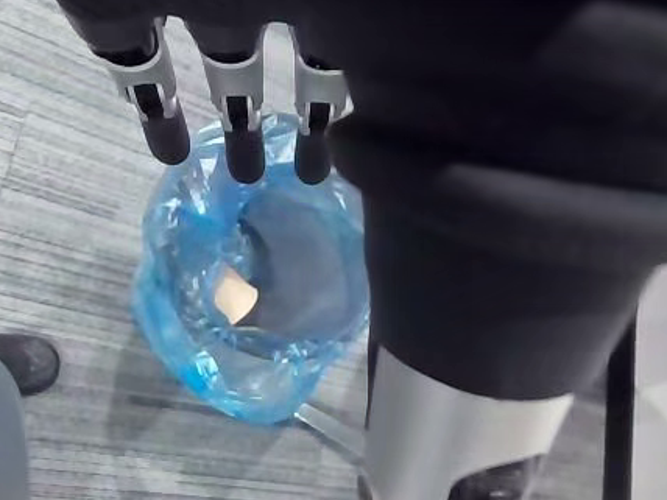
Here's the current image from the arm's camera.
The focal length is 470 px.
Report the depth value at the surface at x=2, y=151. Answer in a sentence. The distance between the lens and the surface at x=2, y=151 is 53.4 cm.
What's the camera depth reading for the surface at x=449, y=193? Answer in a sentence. The surface at x=449, y=193 appears at a camera distance of 5.2 cm.
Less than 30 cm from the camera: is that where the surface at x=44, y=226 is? Nope.
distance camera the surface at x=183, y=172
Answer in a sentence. The surface at x=183, y=172 appears at a camera distance of 39.6 cm.
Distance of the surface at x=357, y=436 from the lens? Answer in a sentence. The scene depth at the surface at x=357, y=436 is 69.6 cm.
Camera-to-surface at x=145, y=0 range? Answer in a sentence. The camera is separated from the surface at x=145, y=0 by 8.1 cm.
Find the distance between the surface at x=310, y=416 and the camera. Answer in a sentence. The estimated depth of the surface at x=310, y=416 from the camera is 66.9 cm.
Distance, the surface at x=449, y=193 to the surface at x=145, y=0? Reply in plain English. Straight-line distance, the surface at x=449, y=193 to the surface at x=145, y=0: 6.4 cm.
